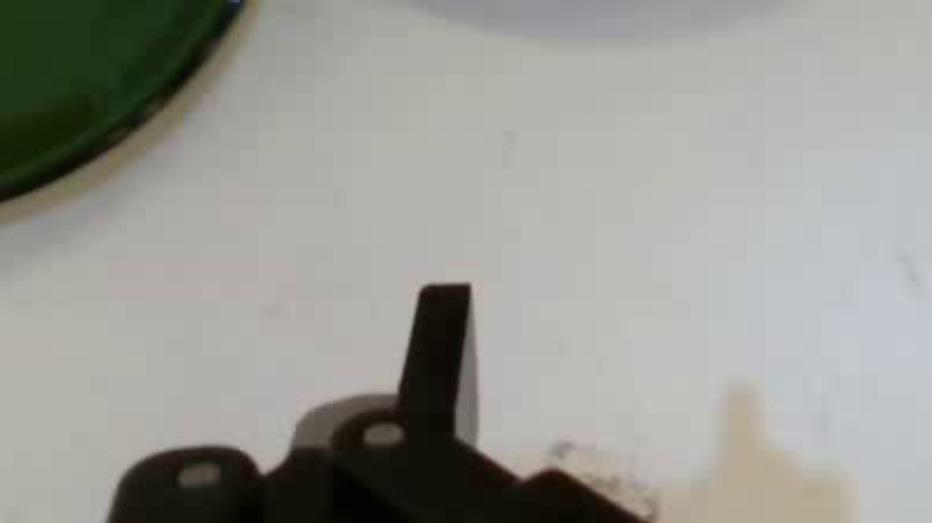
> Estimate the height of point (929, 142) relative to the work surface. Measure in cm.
0.0 cm
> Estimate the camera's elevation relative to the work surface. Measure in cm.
40.5 cm
